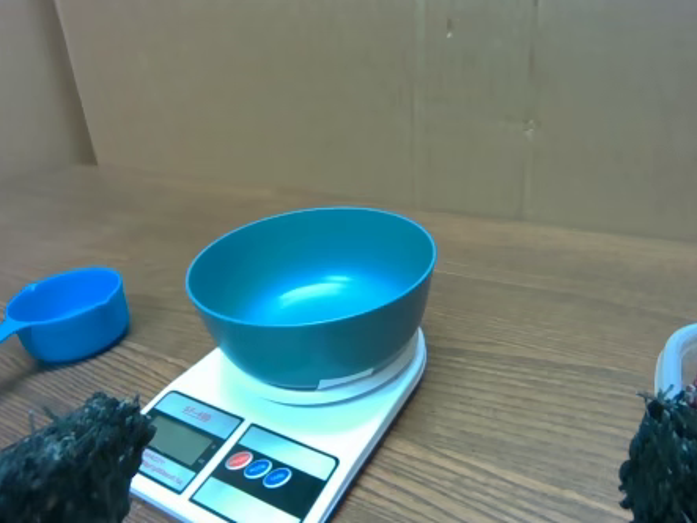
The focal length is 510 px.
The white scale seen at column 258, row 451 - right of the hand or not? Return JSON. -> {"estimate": false}
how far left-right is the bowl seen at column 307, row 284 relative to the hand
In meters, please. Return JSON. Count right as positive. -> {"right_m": -0.072}
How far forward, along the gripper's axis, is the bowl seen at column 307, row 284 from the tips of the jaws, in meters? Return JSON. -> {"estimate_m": 0.295}
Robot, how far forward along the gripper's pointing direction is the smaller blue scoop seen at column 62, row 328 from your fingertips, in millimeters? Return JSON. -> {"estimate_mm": 259}
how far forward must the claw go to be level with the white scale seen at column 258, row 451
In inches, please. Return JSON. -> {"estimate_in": 5.9}
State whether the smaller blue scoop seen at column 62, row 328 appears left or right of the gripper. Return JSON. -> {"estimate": "left"}
